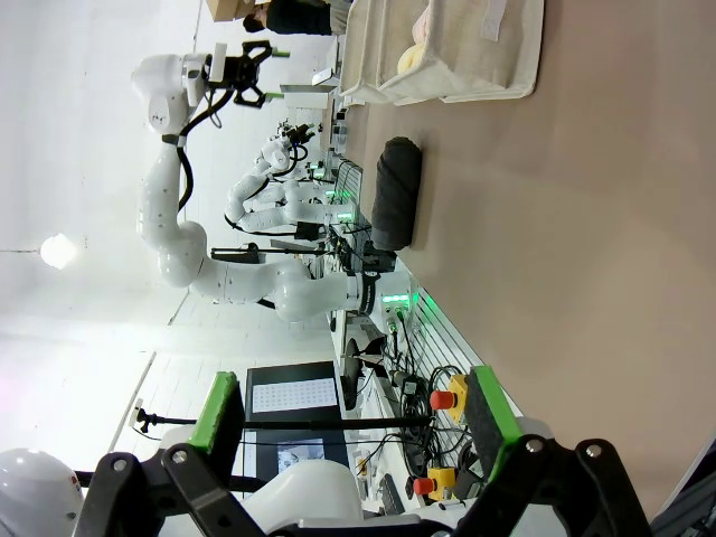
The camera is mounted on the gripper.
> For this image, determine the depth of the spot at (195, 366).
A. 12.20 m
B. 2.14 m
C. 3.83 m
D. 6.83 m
C. 3.83 m
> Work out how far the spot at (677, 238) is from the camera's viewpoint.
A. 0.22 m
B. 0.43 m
A. 0.22 m
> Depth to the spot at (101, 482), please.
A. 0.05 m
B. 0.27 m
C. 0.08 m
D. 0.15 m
C. 0.08 m
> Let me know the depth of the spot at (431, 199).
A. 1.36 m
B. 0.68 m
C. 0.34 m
B. 0.68 m
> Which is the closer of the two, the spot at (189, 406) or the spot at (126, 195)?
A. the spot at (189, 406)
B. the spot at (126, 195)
A. the spot at (189, 406)
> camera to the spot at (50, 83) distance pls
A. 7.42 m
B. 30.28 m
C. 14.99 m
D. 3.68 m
D. 3.68 m
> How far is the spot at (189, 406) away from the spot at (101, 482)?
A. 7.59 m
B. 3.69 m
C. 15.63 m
B. 3.69 m
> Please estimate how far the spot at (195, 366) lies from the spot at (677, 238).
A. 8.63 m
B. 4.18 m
B. 4.18 m
